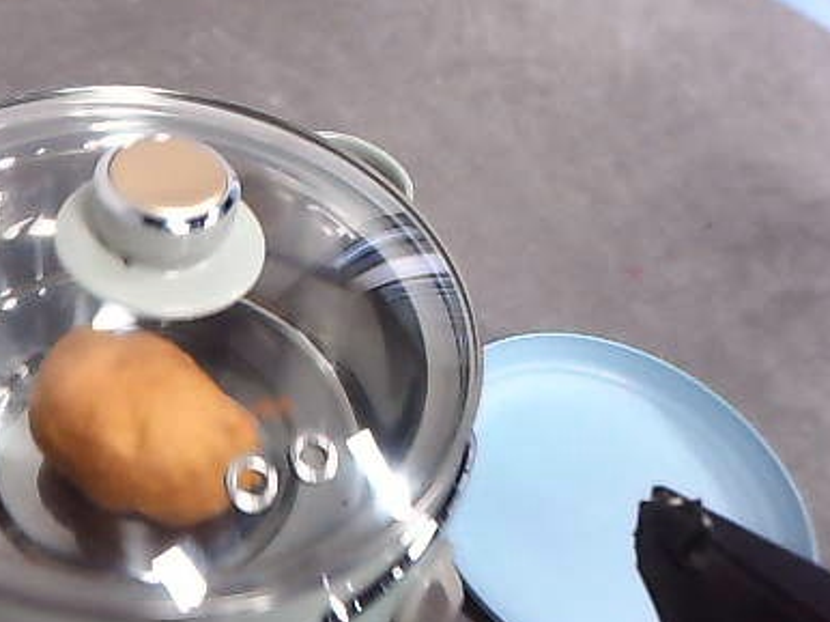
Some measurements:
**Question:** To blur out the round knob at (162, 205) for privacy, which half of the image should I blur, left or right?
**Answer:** left

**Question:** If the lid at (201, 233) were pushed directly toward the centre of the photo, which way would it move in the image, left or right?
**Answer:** right

